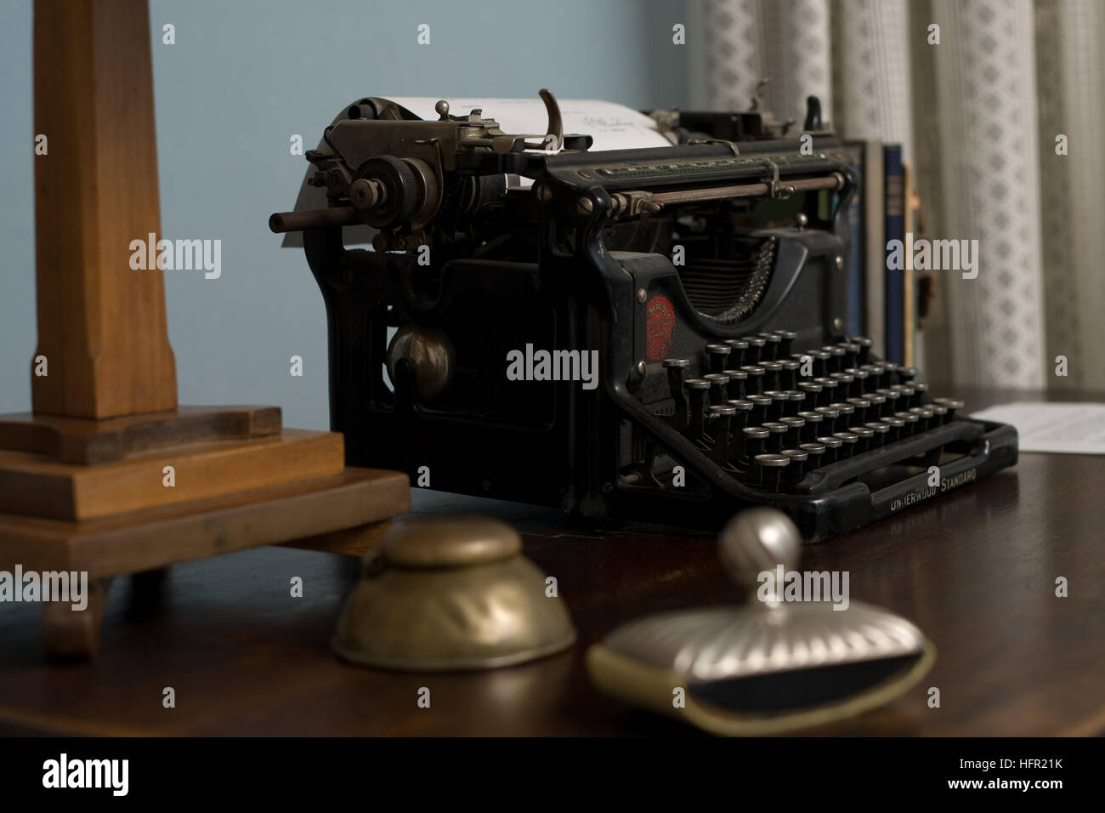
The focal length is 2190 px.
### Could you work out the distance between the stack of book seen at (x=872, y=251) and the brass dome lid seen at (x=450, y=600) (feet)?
3

